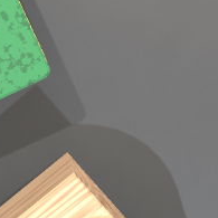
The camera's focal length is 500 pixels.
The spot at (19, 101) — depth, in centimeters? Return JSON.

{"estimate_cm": 20.6}

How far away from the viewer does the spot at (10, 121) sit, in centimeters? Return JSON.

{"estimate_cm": 20.7}

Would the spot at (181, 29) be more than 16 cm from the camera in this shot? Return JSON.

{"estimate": true}

